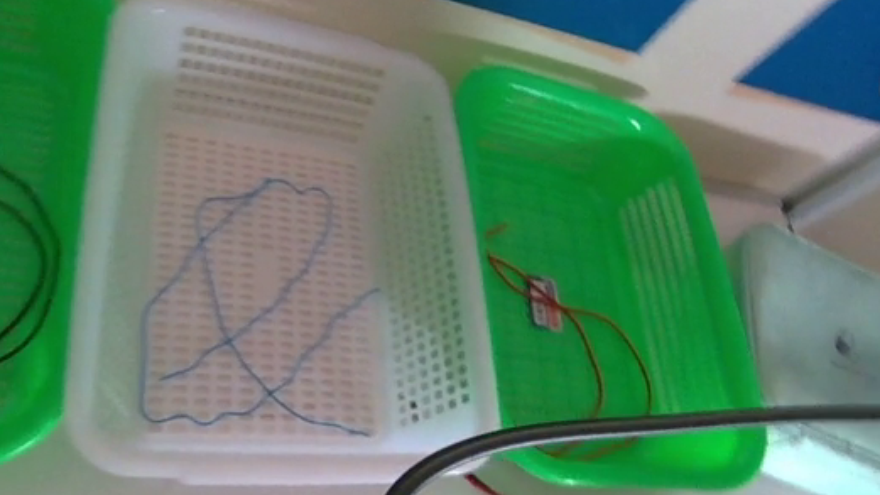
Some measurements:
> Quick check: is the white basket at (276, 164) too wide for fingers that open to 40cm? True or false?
false
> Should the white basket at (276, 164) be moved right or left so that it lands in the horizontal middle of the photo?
right
